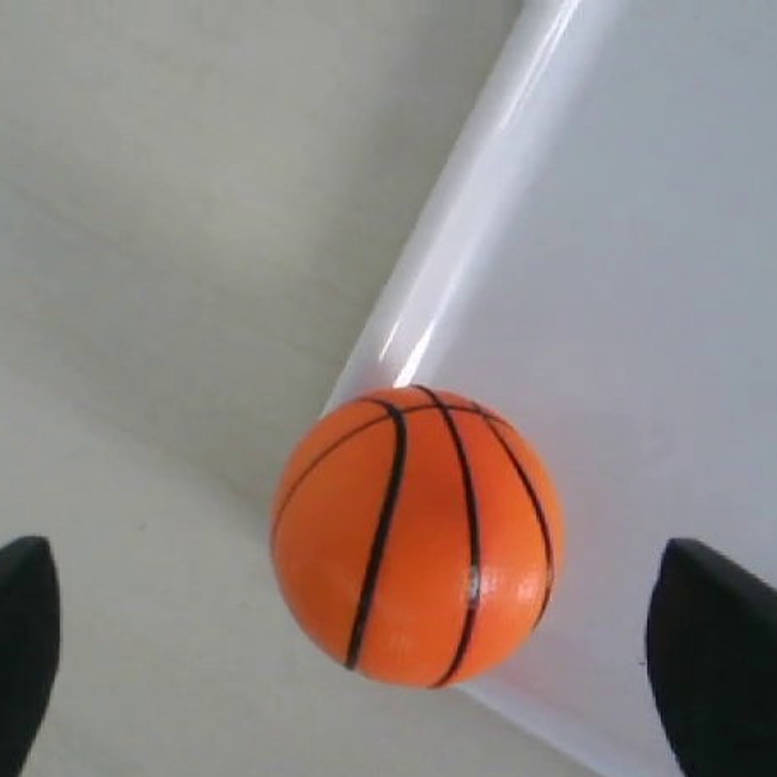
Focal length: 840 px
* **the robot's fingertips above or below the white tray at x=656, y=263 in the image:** Below
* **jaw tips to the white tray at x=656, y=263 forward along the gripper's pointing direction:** 9.5 centimeters
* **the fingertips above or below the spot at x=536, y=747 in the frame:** Above
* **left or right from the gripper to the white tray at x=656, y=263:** Right
